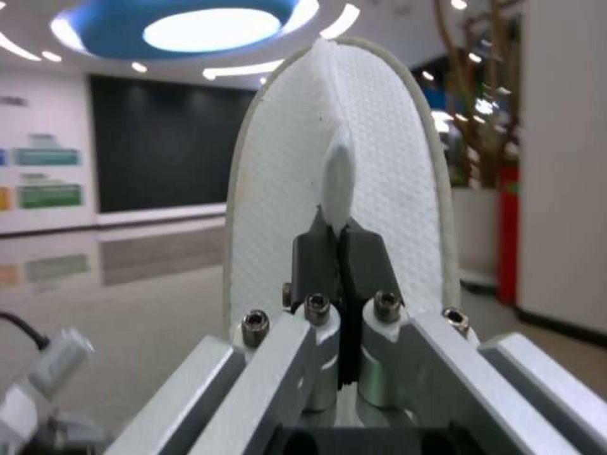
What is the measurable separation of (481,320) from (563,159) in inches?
25.36

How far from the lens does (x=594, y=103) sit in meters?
1.17

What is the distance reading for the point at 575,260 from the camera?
1235 mm

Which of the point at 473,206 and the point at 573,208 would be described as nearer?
the point at 573,208

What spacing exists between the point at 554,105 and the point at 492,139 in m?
0.55

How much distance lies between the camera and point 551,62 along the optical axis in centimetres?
128.0

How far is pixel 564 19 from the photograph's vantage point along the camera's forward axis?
1239 millimetres

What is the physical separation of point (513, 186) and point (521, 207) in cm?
19.2

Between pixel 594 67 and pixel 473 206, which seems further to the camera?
pixel 473 206

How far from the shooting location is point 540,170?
4.372 feet

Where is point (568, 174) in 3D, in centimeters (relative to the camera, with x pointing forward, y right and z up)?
(124.6, 110.1, 16.9)

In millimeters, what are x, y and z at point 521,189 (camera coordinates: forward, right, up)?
(1404, 1019, 138)

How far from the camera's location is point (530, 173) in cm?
136.6

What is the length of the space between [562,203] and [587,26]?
521 millimetres

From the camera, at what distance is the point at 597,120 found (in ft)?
3.81

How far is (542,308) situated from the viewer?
1.34 metres

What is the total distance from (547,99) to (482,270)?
2.506ft

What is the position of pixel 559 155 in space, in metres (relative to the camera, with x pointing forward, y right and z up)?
(1.269, 1.084, 0.234)

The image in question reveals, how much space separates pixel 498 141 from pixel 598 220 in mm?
724

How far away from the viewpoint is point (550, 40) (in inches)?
50.54
